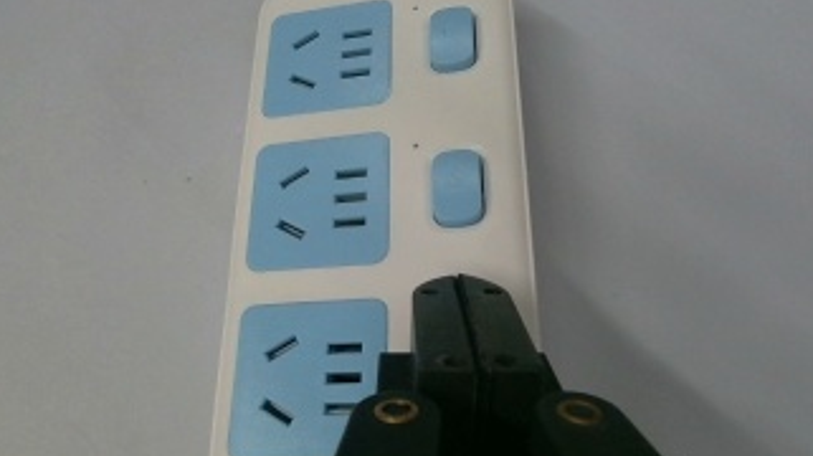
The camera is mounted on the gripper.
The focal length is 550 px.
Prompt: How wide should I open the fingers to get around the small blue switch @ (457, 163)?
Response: 1.1 centimetres

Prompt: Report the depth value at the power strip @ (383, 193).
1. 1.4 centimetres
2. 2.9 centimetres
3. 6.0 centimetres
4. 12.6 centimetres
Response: 4

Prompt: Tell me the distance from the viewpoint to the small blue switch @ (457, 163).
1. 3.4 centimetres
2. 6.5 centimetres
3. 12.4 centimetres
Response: 3

